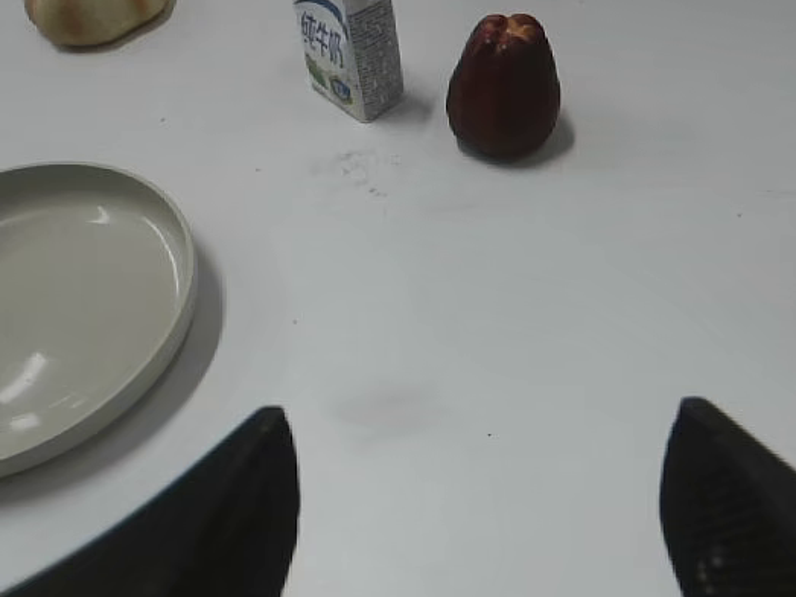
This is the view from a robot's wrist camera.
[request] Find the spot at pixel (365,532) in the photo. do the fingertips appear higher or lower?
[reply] higher
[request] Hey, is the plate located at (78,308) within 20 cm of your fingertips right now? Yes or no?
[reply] no
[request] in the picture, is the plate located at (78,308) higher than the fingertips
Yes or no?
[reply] yes
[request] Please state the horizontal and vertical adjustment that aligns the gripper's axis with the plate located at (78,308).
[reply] left 22.3 cm, then down 10.2 cm
